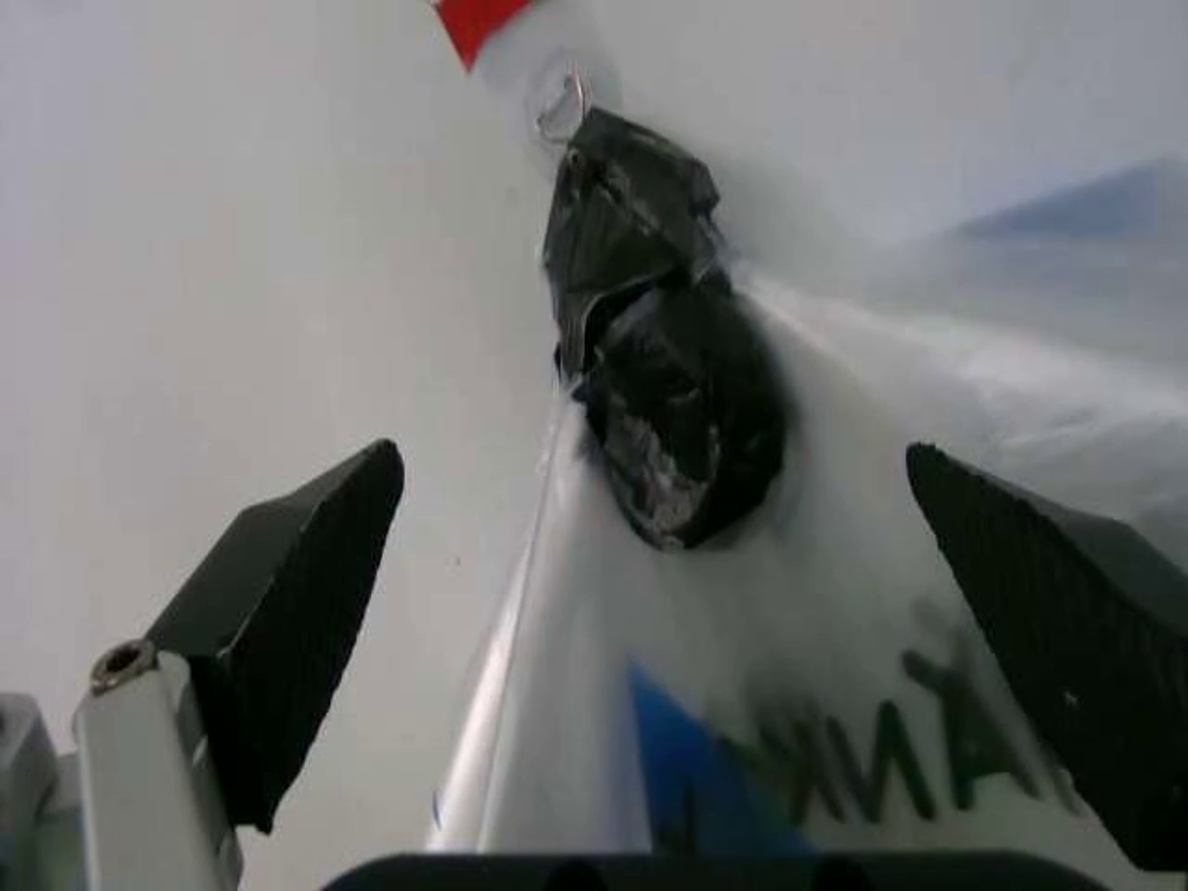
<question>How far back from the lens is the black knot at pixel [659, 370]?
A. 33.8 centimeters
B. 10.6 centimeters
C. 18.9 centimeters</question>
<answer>C</answer>
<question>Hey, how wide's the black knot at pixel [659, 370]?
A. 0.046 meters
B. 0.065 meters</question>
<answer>B</answer>
